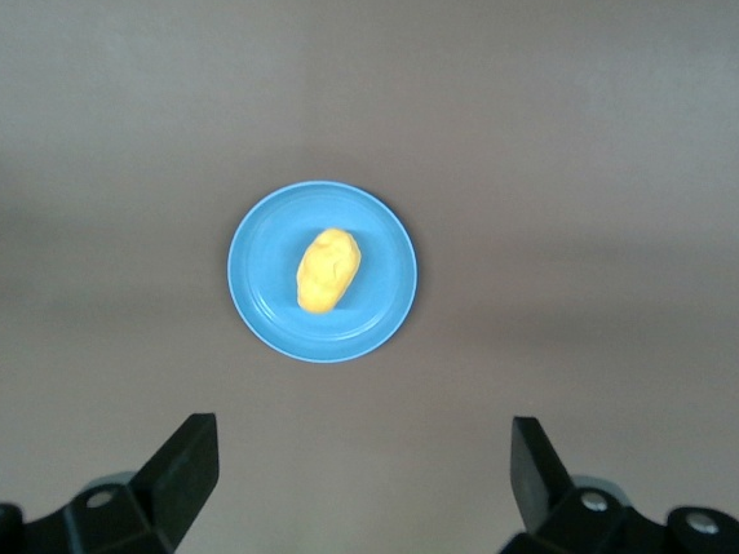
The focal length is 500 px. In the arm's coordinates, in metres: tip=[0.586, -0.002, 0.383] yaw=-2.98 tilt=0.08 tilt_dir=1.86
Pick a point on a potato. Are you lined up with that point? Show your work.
Potato: at (327, 273)
Where the gripper would land: (385, 233)
Offset right in the picture: about -0.055 m
Offset up in the picture: about -0.029 m
Picture right, in the arm's axes = (cos(yaw), sin(yaw)) = (cos(-2.98), sin(-2.98)) = (-0.987, -0.161)
Picture up, in the arm's axes = (-sin(yaw), cos(yaw)) = (0.161, -0.987)
Move = offset right * picture right + offset up * picture up = -0.055 * (-0.987, -0.161) + (-0.029) * (0.161, -0.987) = (0.050, 0.037) m
New position = tip + move = (0.586, -0.002) + (0.050, 0.037) = (0.636, 0.035) m
Length of the move = sqrt(0.050^2 + 0.037^2) = 0.062 m
Lined up (within 0.02 m)? 0.062 >= 0.02, so no
